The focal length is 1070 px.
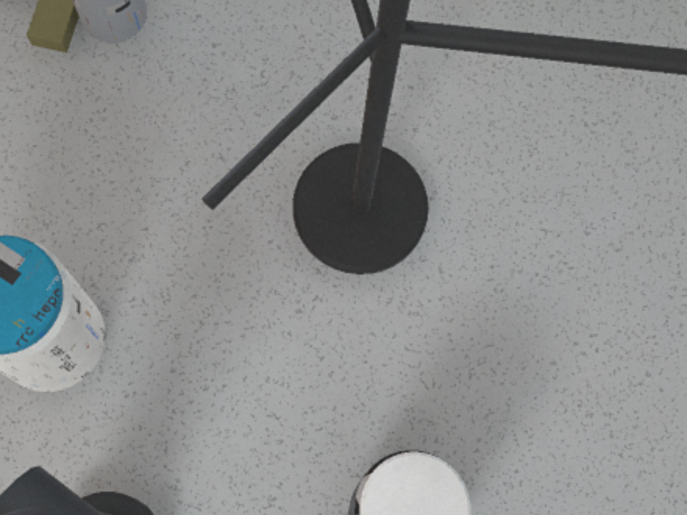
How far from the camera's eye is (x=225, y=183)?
0.50m

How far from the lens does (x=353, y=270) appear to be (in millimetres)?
797

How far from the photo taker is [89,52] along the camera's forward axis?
2.786 ft

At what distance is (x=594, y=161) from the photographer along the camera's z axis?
0.84 metres

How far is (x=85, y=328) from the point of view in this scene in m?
0.71

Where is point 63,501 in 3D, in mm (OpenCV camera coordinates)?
(-143, 124, 553)

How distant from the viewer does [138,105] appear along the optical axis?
0.84 m

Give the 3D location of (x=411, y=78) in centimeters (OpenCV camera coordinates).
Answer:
(5.4, -14.3, 85.3)

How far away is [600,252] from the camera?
0.82 meters

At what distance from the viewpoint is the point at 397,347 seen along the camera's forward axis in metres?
0.80

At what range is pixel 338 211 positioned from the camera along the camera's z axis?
0.81 metres
